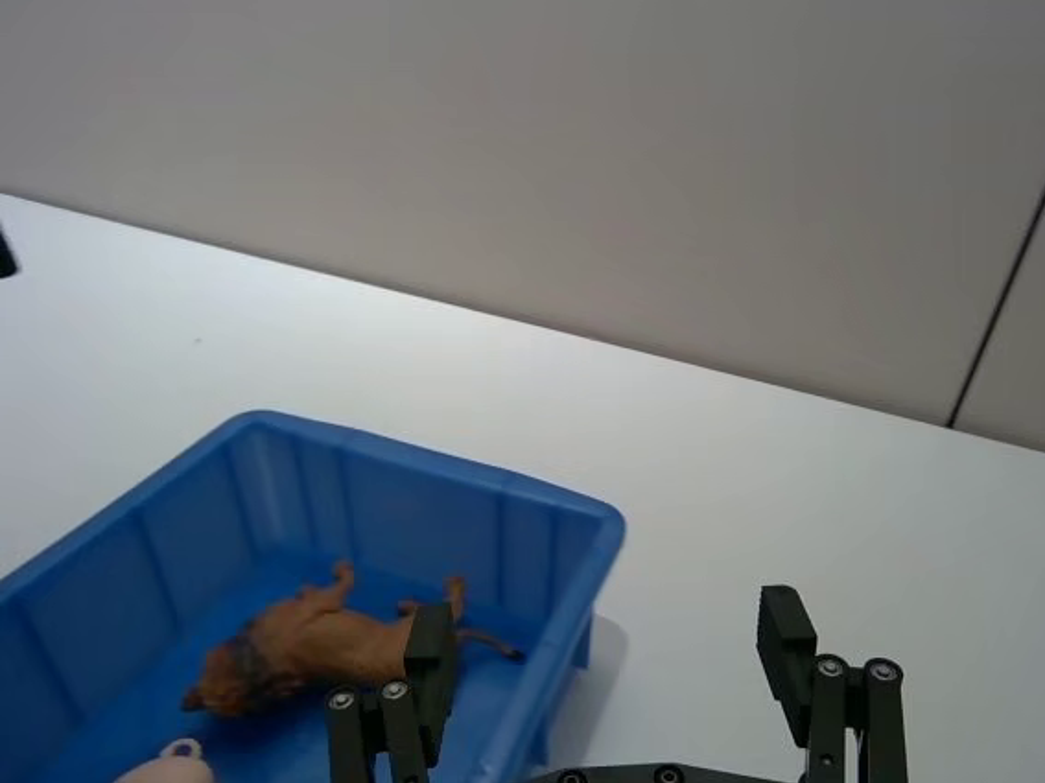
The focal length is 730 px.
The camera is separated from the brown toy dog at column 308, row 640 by twenty-seven centimetres.
